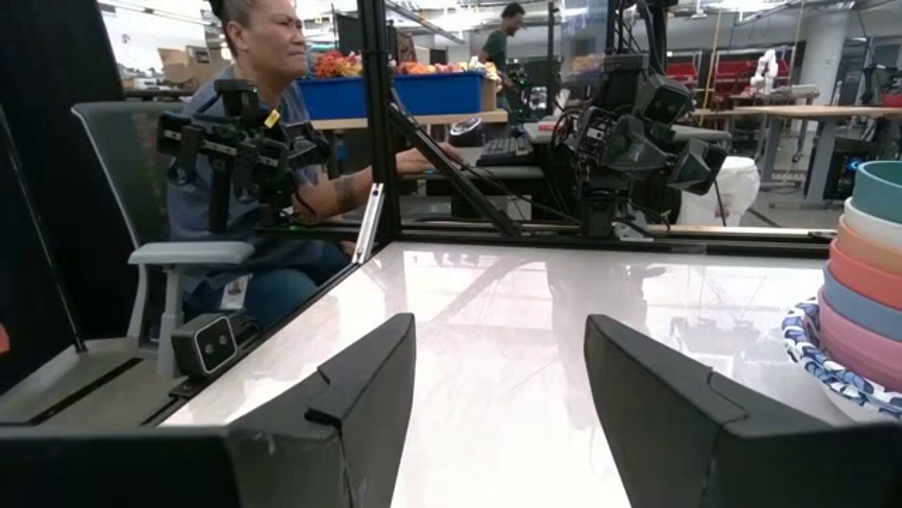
Question: In the wrist camera image, what side-to-side and up-down translation aligns the tool tip with the blue bowl at <878, 178>?
a) right 0.261 metres, up 0.001 metres
b) left 0.261 metres, up 0.001 metres
Answer: a

Question: Using the camera on the wrist, should the hand be nudged up or down to point right at the patterned bowl at <856, 388>?
a) up
b) down
Answer: b

Question: Estimate the distance between the camera and the blue bowl at <878, 178>.
a) 0.291 metres
b) 0.187 metres
Answer: a

Question: Looking down the gripper's axis, how far ahead of the tips is the patterned bowl at <856, 388>?
a) 0.303 metres
b) 0.087 metres
c) 0.162 metres
Answer: c

Question: Should the hand be moved left or right to match up with the patterned bowl at <856, 388>?
a) right
b) left
Answer: a

